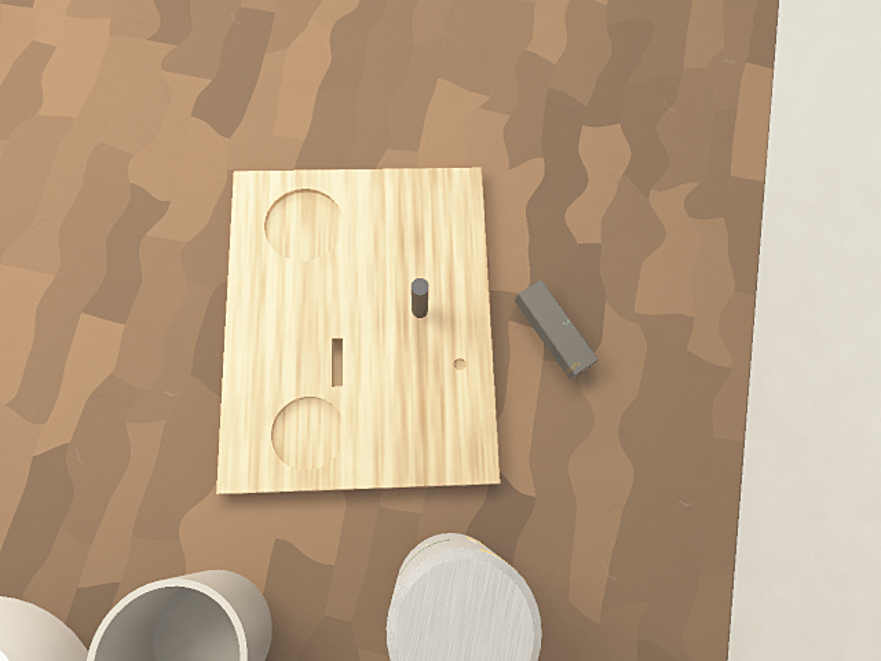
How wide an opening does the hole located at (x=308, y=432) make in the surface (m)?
0.05 m
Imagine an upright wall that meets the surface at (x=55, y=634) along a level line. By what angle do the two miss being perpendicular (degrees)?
81°
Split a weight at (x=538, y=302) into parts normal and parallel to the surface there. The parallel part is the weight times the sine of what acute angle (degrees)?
0°
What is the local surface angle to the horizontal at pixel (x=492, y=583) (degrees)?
0°
